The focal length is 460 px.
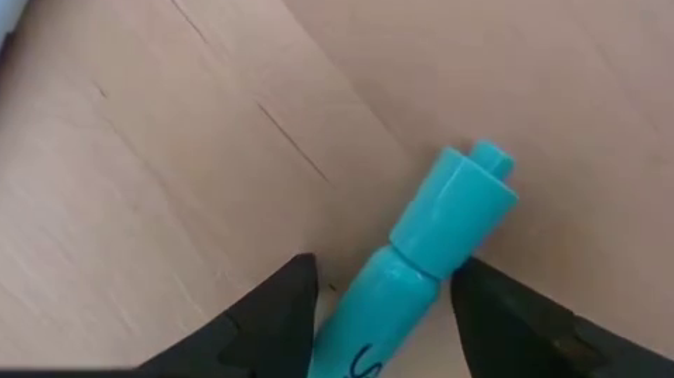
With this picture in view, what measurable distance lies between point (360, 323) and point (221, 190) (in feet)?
0.119

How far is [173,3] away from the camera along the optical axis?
8.2 centimetres

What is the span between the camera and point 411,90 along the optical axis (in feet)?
0.279

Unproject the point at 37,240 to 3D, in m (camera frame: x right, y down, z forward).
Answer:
(-0.058, 0.010, 0.088)

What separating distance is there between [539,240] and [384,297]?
0.112ft

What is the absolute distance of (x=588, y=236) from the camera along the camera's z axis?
90 millimetres

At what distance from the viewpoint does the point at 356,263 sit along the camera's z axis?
0.090m

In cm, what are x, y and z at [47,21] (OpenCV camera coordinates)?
(-5.1, -2.9, 8.2)

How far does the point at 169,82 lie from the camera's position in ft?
0.275

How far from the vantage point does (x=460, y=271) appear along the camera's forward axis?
3.53 inches

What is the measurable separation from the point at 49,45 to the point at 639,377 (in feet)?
0.344

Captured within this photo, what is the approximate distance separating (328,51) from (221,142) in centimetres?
2.6

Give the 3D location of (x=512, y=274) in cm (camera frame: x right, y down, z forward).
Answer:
(3.6, 1.8, 9.1)

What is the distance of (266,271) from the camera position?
0.090 meters

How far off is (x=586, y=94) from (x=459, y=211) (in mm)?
34

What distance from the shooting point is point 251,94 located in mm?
84

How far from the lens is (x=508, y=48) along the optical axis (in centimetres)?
8.4
